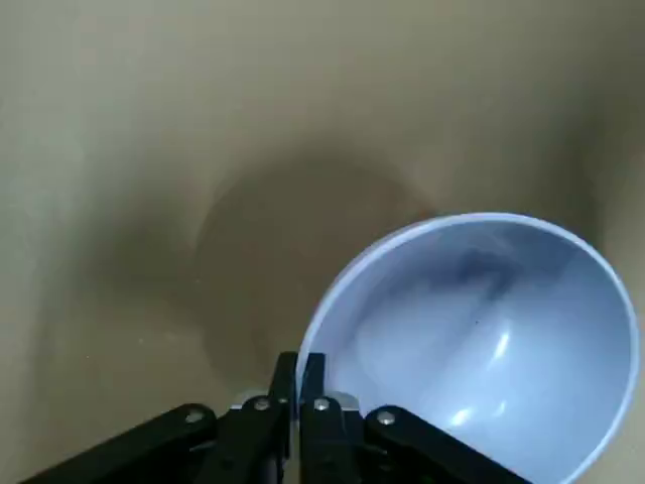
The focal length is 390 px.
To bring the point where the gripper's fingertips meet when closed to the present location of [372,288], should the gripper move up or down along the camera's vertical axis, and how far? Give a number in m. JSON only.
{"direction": "up", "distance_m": 0.033}

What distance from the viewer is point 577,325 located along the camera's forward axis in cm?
15.5

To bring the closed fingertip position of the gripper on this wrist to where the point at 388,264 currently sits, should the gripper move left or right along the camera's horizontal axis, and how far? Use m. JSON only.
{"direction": "right", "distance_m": 0.034}

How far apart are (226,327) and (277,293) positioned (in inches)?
1.13

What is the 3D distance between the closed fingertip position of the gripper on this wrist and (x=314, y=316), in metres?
0.039

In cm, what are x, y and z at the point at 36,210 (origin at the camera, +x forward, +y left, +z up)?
(16.1, 11.9, 1.6)

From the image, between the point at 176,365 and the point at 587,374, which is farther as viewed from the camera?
the point at 176,365

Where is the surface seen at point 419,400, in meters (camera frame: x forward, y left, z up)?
(0.181, -0.044, -0.071)

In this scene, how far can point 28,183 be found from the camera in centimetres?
15.8

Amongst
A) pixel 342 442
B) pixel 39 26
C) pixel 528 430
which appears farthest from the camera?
pixel 528 430

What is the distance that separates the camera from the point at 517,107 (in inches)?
7.30

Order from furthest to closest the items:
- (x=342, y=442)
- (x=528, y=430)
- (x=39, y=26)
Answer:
(x=528, y=430) > (x=39, y=26) > (x=342, y=442)

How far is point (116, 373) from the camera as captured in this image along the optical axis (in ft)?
0.587

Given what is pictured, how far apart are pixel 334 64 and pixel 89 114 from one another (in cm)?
10.3

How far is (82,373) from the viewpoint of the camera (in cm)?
17.7

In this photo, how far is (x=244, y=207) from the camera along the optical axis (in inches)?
6.86

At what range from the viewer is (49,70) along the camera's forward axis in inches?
5.98

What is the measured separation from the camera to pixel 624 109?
0.637 feet

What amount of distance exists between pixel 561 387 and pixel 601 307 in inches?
1.61

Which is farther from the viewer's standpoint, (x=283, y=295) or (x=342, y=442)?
(x=283, y=295)

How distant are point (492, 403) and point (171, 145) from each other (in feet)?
0.598

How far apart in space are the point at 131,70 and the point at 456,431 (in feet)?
0.686

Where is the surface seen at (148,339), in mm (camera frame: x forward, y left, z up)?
(178, 81, -42)

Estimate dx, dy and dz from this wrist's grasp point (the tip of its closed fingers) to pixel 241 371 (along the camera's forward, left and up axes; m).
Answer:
(0.032, 0.032, -0.009)

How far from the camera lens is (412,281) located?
0.167 meters

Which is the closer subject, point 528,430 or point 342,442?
point 342,442

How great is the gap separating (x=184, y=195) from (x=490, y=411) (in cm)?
16.8
